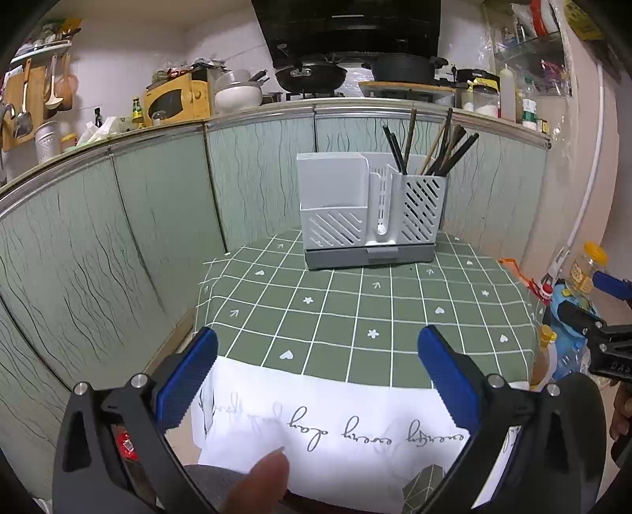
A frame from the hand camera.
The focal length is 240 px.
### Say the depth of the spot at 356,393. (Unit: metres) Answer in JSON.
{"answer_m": 0.225}

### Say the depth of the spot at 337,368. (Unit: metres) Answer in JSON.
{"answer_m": 0.254}

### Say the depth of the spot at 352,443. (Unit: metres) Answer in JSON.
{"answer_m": 0.177}

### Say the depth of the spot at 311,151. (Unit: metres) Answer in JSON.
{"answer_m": 0.772}

